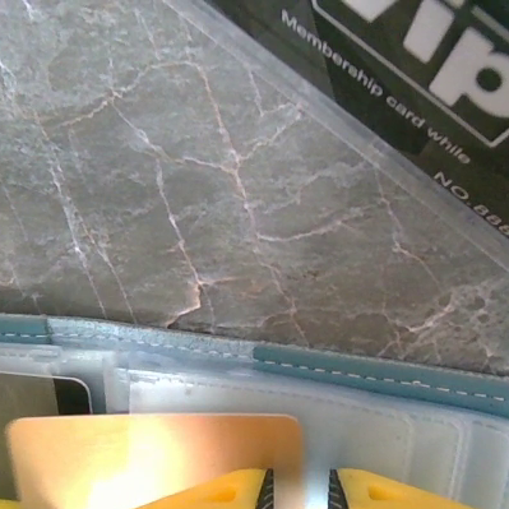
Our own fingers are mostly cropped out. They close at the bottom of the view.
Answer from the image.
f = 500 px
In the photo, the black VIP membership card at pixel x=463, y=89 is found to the right of the gripper.
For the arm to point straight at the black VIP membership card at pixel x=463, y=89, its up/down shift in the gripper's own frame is 0.070 meters up.
